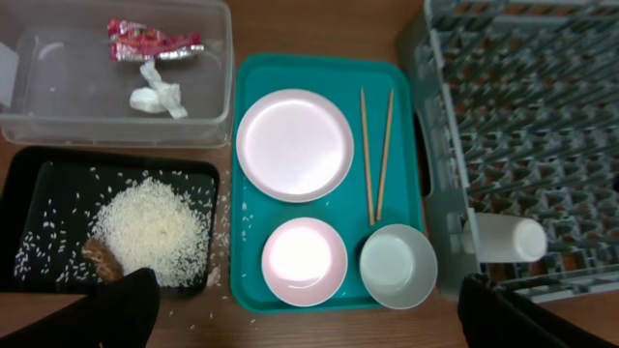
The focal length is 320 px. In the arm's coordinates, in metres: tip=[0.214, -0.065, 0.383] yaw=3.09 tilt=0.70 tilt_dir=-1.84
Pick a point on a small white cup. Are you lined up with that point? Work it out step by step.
Small white cup: pixel (513, 236)
Where the gripper would land if it went straight down: (262, 254)
Gap right in the picture ≈ 0.322 m
Gap up in the picture ≈ 0.027 m
Picture right, in the arm's axes = (cos(yaw), sin(yaw)) = (cos(3.09), sin(3.09)) = (-0.999, 0.052)
Picture up, in the arm's axes = (-sin(yaw), cos(yaw)) = (-0.052, -0.999)
Move = gap right · picture right + gap up · picture up = 0.322 · (-0.999, 0.052) + 0.027 · (-0.052, -0.999) = (-0.323, -0.010) m
Goal = tip + move = (0.214, -0.065) + (-0.323, -0.010) = (-0.109, -0.075) m
Length of the move = √((-0.323)² + (-0.010)²) = 0.323 m
Lined up (within 0.02 m)? 0.323 ≥ 0.02, so no
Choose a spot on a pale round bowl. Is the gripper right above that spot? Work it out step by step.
Pale round bowl: pixel (304, 252)
Where the gripper would land if it went straight down: (262, 254)
Gap right in the picture ≈ 0.064 m
Gap up in the picture ≈ 0.002 m
Picture right, in the arm's axes = (cos(yaw), sin(yaw)) = (cos(3.09), sin(3.09)) = (-0.999, 0.052)
Picture up, in the arm's axes = (-sin(yaw), cos(yaw)) = (-0.052, -0.999)
Move = gap right · picture right + gap up · picture up = 0.064 · (-0.999, 0.052) + 0.002 · (-0.052, -0.999) = (-0.064, 0.001) m
Goal = tip + move = (0.214, -0.065) + (-0.064, 0.001) = (0.150, -0.064) m
Length of the move = √((-0.064)² + 0.001²) = 0.064 m
Lined up (within 0.02 m)? 0.064 ≥ 0.02, so no
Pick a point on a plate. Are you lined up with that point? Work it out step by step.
Plate: pixel (295, 148)
Where the gripper would land if it went straight down: (262, 254)
Gap right in the picture ≈ 0.047 m
Gap up in the picture ≈ 0.167 m
Picture right, in the arm's axes = (cos(yaw), sin(yaw)) = (cos(3.09), sin(3.09)) = (-0.999, 0.052)
Picture up, in the arm's axes = (-sin(yaw), cos(yaw)) = (-0.052, -0.999)
Move = gap right · picture right + gap up · picture up = 0.047 · (-0.999, 0.052) + 0.167 · (-0.052, -0.999) = (-0.056, -0.164) m
Goal = tip + move = (0.214, -0.065) + (-0.056, -0.164) = (0.158, -0.229) m
Length of the move = √((-0.056)² + (-0.164)²) = 0.173 m
Lined up (within 0.02 m)? 0.173 ≥ 0.02, so no
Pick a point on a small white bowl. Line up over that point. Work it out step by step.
Small white bowl: pixel (398, 265)
Where the gripper would land if it went straight down: (262, 254)
Gap right in the picture ≈ 0.219 m
Gap up in the picture ≈ -0.017 m
Picture right, in the arm's axes = (cos(yaw), sin(yaw)) = (cos(3.09), sin(3.09)) = (-0.999, 0.052)
Picture up, in the arm's axes = (-sin(yaw), cos(yaw)) = (-0.052, -0.999)
Move = gap right · picture right + gap up · picture up = 0.219 · (-0.999, 0.052) + (-0.017) · (-0.052, -0.999) = (-0.218, 0.028) m
Goal = tip + move = (0.214, -0.065) + (-0.218, 0.028) = (-0.004, -0.037) m
Length of the move = √((-0.218)² + 0.028²) = 0.220 m
Lined up before moving (within 0.02 m)? 0.220 ≥ 0.02, so no
